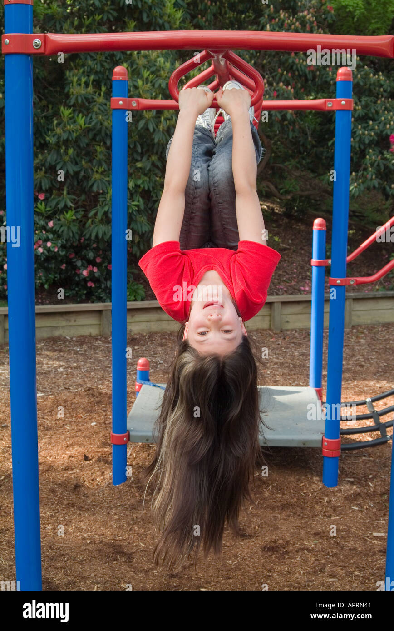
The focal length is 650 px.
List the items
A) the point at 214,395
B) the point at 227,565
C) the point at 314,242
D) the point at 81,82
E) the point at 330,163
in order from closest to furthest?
the point at 214,395, the point at 227,565, the point at 314,242, the point at 81,82, the point at 330,163

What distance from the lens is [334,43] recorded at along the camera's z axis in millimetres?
1919

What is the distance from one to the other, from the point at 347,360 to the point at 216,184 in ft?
12.6

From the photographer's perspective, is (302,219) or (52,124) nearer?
(52,124)

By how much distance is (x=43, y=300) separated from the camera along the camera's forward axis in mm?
6809

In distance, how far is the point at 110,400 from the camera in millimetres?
4938

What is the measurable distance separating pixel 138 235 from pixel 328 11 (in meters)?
3.30

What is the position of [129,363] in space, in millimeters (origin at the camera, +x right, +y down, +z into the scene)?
(-629, 444, 6039)

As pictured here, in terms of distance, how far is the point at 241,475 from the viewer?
228 cm

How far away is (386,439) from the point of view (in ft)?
12.8

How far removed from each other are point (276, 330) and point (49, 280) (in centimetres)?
237

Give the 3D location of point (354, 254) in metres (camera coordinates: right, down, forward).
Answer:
(1.01, -0.39, 4.16)

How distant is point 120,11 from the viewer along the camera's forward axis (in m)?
6.55

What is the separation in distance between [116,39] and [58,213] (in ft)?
15.6

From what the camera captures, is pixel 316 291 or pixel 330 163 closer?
pixel 316 291

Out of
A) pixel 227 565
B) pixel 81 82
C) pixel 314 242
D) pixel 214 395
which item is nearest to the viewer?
pixel 214 395

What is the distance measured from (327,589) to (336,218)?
175cm

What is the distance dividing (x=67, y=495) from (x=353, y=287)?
17.1 ft

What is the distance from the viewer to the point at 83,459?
3862 millimetres

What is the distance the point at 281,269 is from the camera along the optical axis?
7922 millimetres

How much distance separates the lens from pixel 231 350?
2148 mm

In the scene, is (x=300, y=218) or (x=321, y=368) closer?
(x=321, y=368)

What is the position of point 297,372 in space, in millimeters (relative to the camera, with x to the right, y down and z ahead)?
(889, 501, 5730)
